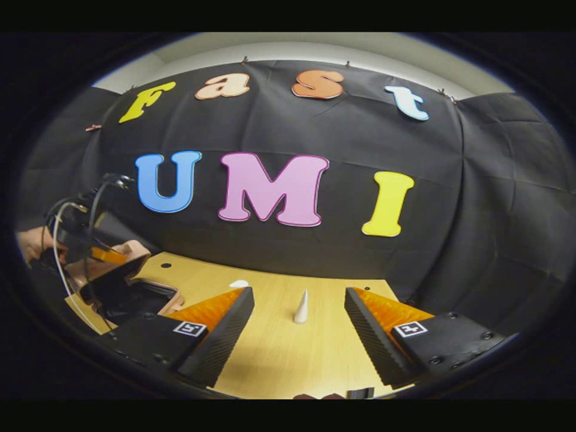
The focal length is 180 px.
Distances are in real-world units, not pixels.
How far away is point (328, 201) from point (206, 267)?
0.601 meters

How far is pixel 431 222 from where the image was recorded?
1.898ft

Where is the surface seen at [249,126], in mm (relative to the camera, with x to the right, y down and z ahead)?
(-139, -363, 552)

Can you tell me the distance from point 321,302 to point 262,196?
0.463 metres

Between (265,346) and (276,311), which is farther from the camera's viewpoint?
(276,311)

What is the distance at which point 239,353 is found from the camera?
29.1 cm

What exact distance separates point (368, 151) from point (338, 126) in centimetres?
14.3

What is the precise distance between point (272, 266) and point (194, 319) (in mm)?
651

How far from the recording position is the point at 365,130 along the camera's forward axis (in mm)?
520

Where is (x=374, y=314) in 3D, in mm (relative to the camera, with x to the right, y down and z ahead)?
(54, 69, 88)

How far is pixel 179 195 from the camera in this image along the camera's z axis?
638 millimetres

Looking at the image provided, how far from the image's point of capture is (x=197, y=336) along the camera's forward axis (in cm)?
5.8

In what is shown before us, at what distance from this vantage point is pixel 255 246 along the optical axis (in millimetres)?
683

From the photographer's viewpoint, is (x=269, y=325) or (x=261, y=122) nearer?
(x=269, y=325)

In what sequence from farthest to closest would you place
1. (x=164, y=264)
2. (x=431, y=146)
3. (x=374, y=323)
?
(x=164, y=264)
(x=431, y=146)
(x=374, y=323)

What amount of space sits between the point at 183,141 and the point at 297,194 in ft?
1.760

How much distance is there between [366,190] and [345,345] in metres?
0.560

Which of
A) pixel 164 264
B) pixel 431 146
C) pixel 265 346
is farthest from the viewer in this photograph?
pixel 164 264

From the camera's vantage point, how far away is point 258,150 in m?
0.571

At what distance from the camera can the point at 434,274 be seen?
612 millimetres

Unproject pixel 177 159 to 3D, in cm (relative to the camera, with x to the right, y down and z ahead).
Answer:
(-45.0, -27.3, 59.4)

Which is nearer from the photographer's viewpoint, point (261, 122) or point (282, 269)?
point (261, 122)

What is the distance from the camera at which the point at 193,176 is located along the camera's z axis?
61.3 cm
